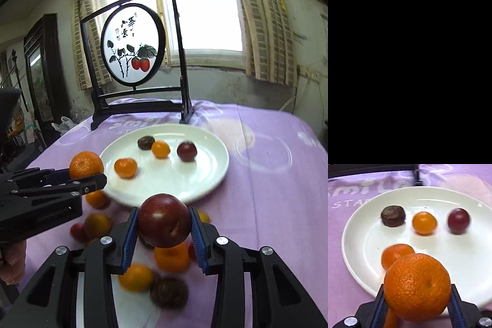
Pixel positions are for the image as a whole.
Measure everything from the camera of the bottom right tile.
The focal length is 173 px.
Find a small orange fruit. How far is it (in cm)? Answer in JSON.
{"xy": [424, 222], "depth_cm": 25.7}
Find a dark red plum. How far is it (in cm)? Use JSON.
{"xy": [458, 221], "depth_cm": 25.7}
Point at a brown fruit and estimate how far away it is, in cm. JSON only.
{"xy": [393, 215], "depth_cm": 27.3}
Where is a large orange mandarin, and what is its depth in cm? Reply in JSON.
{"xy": [417, 288], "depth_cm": 9.6}
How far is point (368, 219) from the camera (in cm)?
27.7
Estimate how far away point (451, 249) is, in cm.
25.5
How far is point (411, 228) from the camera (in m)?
0.281
